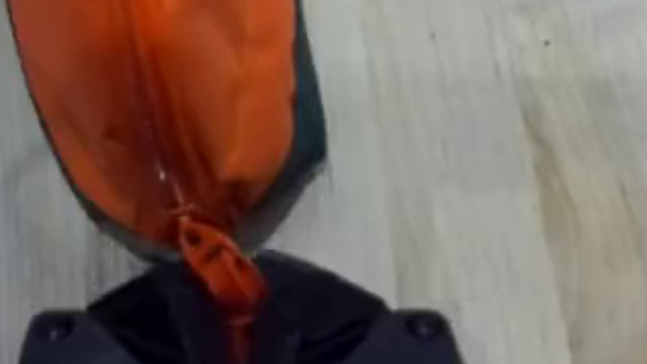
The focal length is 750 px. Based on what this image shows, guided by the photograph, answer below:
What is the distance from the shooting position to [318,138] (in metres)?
0.220

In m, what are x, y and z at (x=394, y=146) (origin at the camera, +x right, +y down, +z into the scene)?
(0.021, -0.011, 0.235)

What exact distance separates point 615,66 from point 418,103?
2.49 inches

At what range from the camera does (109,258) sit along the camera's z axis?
216 millimetres

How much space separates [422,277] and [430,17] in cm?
8.6

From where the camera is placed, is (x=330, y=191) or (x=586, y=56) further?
(x=586, y=56)

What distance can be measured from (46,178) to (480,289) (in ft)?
0.439

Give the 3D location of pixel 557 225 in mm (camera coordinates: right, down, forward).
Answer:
(68, 13, 231)

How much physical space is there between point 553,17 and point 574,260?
3.17 inches

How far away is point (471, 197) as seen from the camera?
0.759 feet

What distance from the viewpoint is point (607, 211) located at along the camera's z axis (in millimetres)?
233

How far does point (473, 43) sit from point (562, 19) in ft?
0.098

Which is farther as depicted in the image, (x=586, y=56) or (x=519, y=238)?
(x=586, y=56)

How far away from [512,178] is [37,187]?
0.473 ft

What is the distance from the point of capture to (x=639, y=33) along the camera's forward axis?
25.4 cm

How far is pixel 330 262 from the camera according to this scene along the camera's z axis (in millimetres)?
221

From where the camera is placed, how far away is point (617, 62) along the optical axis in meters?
0.250

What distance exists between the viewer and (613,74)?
248 mm

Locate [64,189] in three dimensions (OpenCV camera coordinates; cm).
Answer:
(-7.9, 0.2, 22.2)

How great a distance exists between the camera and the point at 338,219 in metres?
0.226
